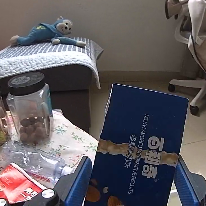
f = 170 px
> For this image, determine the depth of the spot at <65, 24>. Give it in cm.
87.5cm from the camera.
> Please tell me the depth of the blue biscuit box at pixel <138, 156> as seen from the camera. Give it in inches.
Depth: 4.0in.
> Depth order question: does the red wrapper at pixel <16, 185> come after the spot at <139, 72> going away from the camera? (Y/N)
N
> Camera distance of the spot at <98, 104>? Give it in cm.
The depth is 107.6cm.
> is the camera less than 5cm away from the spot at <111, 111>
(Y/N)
N
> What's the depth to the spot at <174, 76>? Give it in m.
That's 1.409m.
